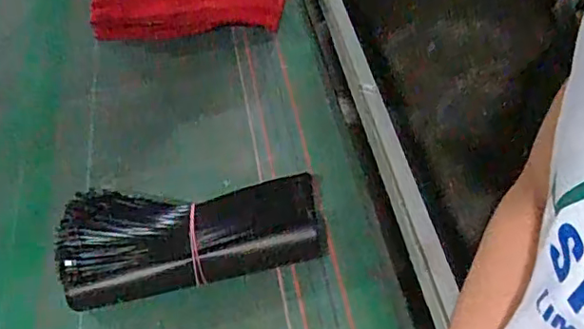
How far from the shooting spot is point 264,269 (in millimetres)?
617

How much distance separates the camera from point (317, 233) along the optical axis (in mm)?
616

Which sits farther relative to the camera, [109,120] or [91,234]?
[109,120]

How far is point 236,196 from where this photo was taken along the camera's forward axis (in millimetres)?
614

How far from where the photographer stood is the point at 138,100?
2.178 feet

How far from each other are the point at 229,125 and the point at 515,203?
381 mm

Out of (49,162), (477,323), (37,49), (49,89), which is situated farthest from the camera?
(49,162)

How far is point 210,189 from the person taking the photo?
2.571 feet

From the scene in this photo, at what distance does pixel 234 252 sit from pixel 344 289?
12.3cm

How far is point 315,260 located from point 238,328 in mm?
109

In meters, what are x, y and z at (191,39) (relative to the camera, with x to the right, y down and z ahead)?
(-0.108, -0.134, 0.610)

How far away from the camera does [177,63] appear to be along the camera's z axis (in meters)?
0.63

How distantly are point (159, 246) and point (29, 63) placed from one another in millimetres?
228

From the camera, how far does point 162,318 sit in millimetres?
596

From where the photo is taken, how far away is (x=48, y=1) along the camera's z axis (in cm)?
49.8

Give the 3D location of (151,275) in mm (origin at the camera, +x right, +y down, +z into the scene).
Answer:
(-147, 116, 594)

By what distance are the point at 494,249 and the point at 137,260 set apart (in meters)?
0.35

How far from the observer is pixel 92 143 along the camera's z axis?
687 millimetres

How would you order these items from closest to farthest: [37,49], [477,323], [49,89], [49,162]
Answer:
[477,323], [37,49], [49,89], [49,162]

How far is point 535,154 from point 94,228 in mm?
424

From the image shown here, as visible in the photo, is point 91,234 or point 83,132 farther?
point 83,132

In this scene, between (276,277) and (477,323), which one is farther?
(276,277)

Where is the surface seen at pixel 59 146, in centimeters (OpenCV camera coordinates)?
(-27.9, -2.1, 68.3)
